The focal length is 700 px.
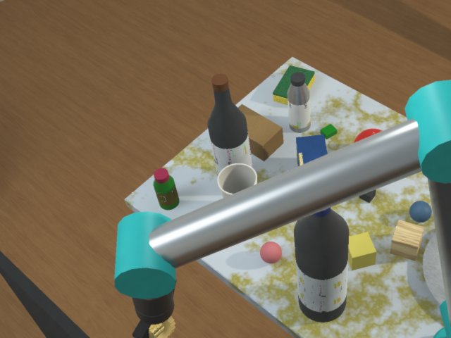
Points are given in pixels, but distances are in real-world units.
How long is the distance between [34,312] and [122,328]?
99.1 centimetres

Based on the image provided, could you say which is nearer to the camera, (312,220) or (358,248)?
(312,220)

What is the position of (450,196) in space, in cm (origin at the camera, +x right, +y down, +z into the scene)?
(25.3, 3.1, 78.9)

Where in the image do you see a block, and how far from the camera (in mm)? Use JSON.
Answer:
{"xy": [328, 131], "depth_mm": 1543}

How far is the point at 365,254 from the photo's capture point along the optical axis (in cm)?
130.1

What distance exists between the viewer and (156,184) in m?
1.422

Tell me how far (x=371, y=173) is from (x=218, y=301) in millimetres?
1657

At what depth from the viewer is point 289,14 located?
3214 mm

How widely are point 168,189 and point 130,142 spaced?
1437 millimetres

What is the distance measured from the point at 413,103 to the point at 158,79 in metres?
2.364

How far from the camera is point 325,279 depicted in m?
1.156

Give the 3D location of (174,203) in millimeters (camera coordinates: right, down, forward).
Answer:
(-107, 73, 1466)

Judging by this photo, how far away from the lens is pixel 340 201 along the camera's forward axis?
77.7cm

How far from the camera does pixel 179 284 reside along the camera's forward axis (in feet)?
7.853

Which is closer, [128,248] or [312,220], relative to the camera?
[128,248]

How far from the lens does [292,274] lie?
52.98 inches

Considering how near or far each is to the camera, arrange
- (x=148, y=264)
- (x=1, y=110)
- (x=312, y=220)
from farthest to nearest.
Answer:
(x=1, y=110) → (x=312, y=220) → (x=148, y=264)

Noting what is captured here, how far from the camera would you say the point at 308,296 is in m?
1.218
